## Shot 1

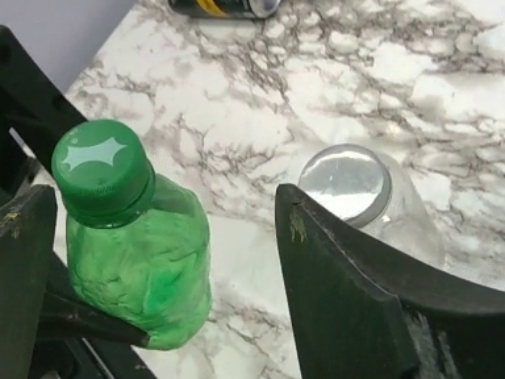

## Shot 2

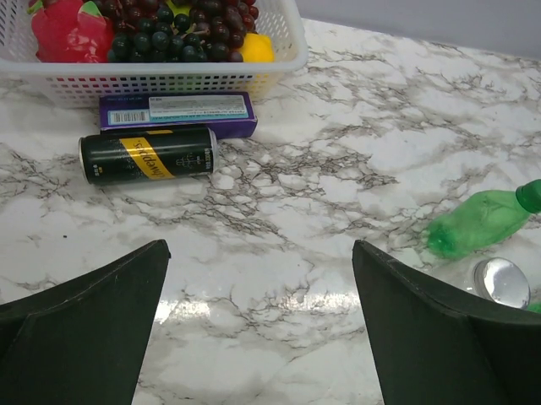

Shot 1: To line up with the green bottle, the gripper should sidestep left.
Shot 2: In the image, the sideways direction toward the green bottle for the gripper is right.
